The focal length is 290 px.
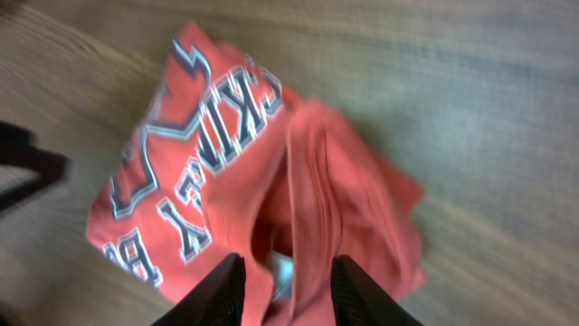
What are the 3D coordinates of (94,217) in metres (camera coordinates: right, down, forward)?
(-0.152, 0.044, 0.230)

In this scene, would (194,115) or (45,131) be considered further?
(45,131)

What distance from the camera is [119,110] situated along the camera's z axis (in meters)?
0.287

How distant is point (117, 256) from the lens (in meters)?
0.213

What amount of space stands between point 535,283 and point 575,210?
0.052 metres

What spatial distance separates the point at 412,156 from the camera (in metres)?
0.204

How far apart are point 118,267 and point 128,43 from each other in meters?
0.224

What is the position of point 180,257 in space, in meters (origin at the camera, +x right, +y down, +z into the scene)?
(-0.073, 0.065, 0.200)

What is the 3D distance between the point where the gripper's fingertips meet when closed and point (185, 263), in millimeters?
129

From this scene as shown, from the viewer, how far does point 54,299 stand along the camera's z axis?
33.4cm

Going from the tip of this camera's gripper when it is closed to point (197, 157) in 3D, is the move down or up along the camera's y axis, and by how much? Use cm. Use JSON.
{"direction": "up", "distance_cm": 3.8}

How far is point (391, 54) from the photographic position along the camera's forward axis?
0.673 ft

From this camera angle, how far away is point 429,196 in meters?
0.202

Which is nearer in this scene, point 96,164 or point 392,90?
point 392,90

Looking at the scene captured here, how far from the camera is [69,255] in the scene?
32.2 cm

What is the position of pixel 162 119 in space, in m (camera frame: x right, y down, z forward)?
(-0.092, -0.032, 0.217)

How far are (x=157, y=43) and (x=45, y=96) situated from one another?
160 millimetres

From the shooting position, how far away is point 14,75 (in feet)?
1.096

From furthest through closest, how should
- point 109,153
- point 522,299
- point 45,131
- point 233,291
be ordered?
point 45,131 > point 109,153 > point 522,299 > point 233,291

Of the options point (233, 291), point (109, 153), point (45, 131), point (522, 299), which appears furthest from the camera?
point (45, 131)

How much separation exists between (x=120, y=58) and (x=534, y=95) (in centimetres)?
33.6

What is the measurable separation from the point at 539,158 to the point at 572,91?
4.3cm

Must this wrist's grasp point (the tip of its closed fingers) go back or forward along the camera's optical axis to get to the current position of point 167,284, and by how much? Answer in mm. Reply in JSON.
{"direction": "forward", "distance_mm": 103}

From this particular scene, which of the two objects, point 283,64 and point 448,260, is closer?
point 448,260

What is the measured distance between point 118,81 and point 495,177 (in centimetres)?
32.7

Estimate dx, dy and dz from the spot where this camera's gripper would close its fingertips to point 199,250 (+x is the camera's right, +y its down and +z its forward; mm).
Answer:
(-59, 25, 103)

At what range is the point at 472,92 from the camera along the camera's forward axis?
190 millimetres
